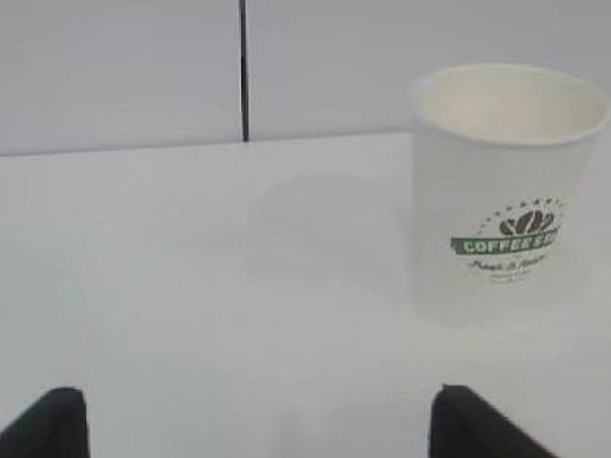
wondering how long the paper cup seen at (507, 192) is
10.7cm
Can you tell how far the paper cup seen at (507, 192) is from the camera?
30.9cm
